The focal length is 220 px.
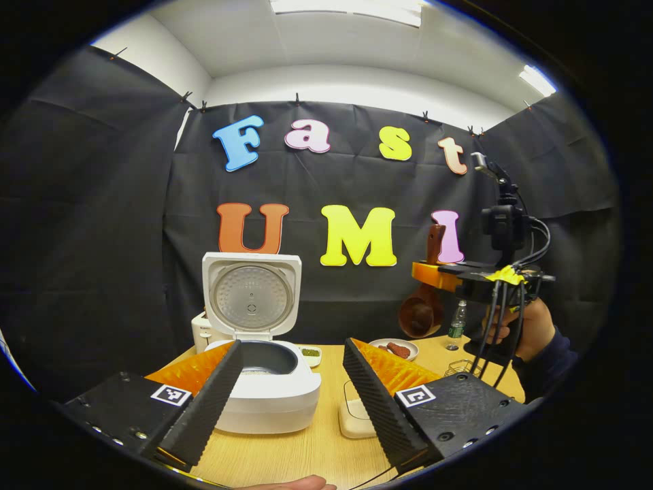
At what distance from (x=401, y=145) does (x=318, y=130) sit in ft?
1.470

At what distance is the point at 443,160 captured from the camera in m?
1.016

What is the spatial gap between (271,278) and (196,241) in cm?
56.4

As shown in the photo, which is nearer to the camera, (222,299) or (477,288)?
(477,288)

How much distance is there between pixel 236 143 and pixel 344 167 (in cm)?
54.9

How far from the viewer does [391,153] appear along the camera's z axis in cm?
99.7

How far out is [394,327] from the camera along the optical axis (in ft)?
3.007

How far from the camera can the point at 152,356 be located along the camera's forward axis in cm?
58.3

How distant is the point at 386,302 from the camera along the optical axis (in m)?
0.926

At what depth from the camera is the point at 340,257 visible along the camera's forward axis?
0.943 meters

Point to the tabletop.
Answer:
(303, 442)

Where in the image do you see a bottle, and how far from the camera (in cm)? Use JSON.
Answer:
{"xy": [457, 320], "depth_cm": 67.5}

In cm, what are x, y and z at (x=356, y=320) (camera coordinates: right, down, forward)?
(14.1, 38.1, 90.6)

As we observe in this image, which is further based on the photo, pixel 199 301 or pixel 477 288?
pixel 199 301

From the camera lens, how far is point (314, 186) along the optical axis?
3.116 ft

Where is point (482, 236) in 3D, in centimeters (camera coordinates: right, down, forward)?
(88.6, -5.8, 99.0)

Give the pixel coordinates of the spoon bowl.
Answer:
[419, 315]

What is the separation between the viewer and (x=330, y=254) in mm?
938

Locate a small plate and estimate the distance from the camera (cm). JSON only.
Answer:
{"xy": [395, 348], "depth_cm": 71.3}

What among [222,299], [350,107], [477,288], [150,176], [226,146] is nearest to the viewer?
[477,288]

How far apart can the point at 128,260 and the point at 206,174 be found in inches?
22.39
